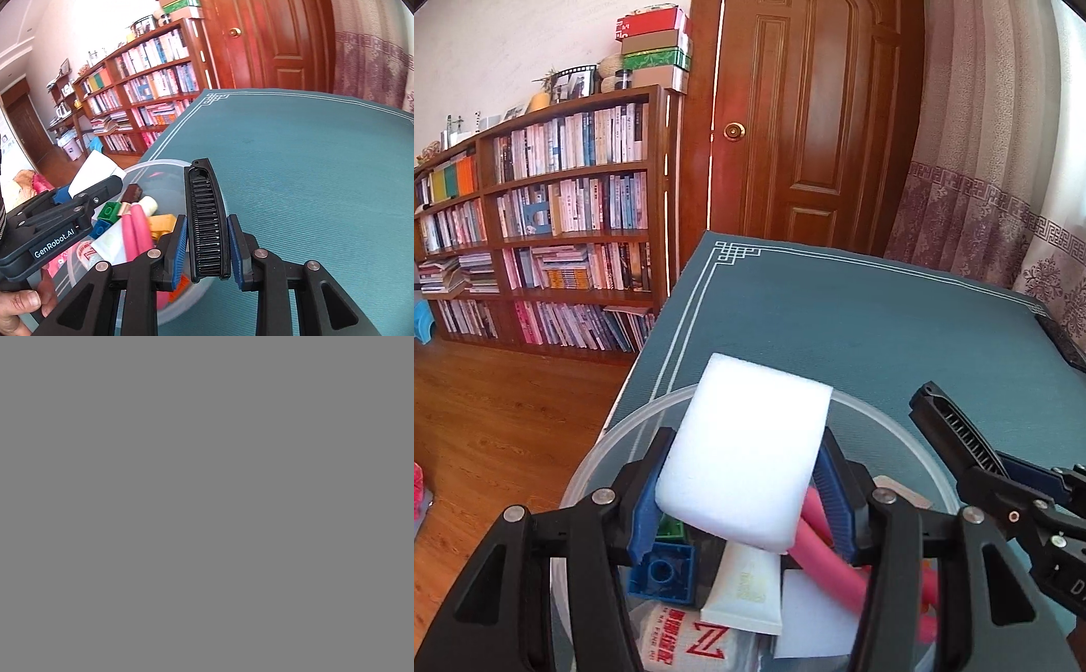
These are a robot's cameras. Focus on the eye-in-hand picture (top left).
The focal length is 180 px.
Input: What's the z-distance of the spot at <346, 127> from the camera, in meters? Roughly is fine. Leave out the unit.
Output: 0.26
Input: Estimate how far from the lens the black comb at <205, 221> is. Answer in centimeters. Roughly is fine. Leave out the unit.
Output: 11
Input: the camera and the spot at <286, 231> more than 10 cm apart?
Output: yes
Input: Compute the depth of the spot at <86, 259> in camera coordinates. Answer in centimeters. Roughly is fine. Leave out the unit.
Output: 15
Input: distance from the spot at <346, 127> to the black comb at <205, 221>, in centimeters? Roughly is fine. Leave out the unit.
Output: 33
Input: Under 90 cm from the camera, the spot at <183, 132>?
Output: yes
